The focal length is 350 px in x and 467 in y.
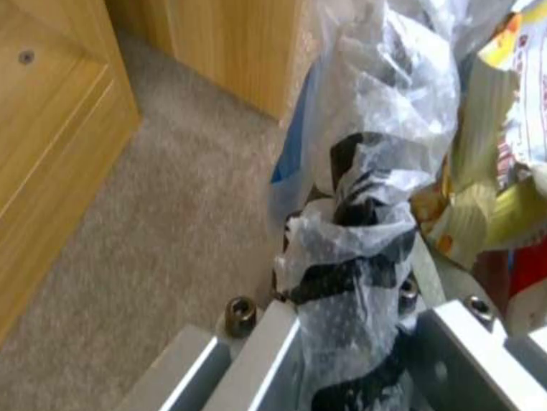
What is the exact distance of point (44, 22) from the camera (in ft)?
1.254

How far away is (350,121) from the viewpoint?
0.327ft

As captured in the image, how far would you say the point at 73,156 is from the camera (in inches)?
14.46

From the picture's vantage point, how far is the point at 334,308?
91mm

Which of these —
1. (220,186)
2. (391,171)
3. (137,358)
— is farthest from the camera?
(220,186)

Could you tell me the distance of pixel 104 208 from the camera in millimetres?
414

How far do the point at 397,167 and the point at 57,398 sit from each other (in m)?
0.375

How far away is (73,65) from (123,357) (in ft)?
0.750

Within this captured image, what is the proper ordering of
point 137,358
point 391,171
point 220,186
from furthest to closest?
point 220,186 → point 137,358 → point 391,171

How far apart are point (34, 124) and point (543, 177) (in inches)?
15.61

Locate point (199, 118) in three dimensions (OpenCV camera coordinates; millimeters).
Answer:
(-96, -86, 469)

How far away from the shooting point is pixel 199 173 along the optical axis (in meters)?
0.441

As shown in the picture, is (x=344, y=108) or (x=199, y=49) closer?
(x=344, y=108)

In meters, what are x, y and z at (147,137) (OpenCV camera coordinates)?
(-0.157, -0.064, 0.451)

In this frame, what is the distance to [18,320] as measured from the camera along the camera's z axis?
0.366 m

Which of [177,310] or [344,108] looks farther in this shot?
[177,310]

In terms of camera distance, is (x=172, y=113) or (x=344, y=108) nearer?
(x=344, y=108)

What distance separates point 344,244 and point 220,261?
1.067 ft

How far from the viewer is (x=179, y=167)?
17.37 inches

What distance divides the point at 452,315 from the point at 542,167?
0.298 ft

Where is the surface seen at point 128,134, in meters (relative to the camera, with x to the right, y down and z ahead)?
(-0.177, -0.065, 0.442)

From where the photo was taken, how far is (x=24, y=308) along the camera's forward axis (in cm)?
37.0

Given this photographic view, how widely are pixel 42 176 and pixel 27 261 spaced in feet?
0.224
